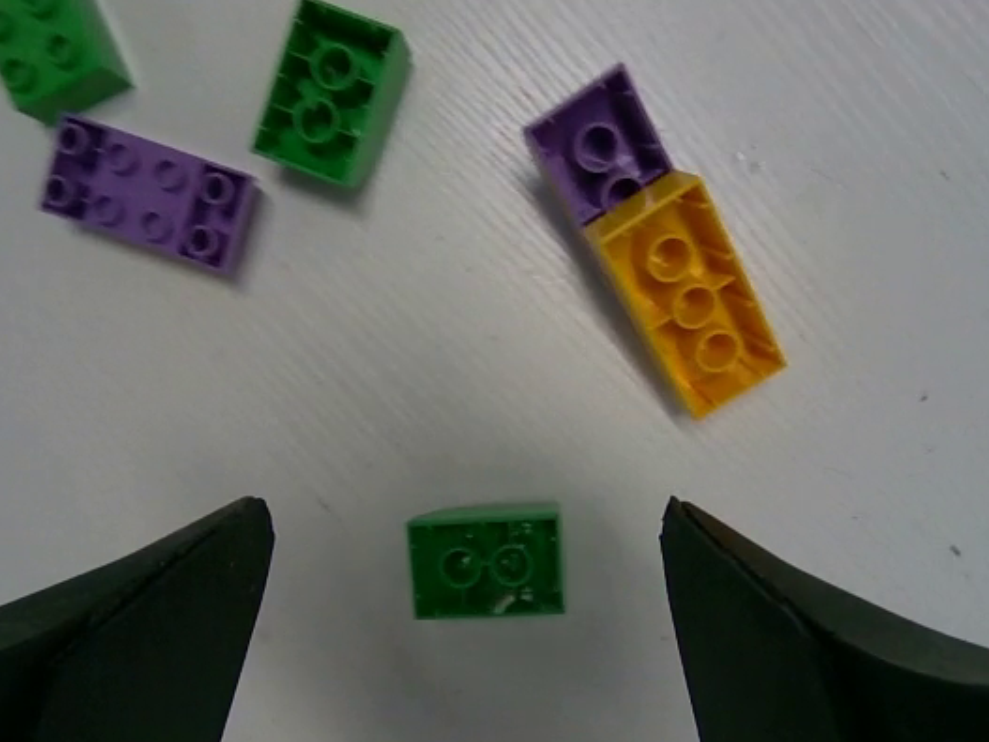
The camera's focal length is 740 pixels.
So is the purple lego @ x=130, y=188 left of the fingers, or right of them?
left
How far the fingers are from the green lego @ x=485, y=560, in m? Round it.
0.08 metres
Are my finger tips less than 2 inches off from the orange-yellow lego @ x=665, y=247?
no
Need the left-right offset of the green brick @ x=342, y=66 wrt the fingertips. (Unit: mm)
41 millimetres left
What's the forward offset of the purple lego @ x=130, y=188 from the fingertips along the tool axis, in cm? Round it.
12 centimetres
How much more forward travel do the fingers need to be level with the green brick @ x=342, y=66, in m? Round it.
0.15 metres
